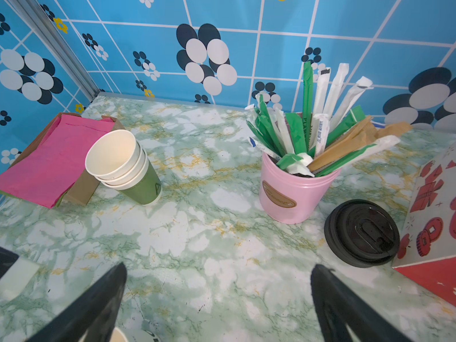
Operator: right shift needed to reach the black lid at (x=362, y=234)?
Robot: yes
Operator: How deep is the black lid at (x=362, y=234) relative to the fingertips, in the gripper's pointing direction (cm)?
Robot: 15.5
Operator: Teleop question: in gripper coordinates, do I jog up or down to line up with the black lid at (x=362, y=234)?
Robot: down
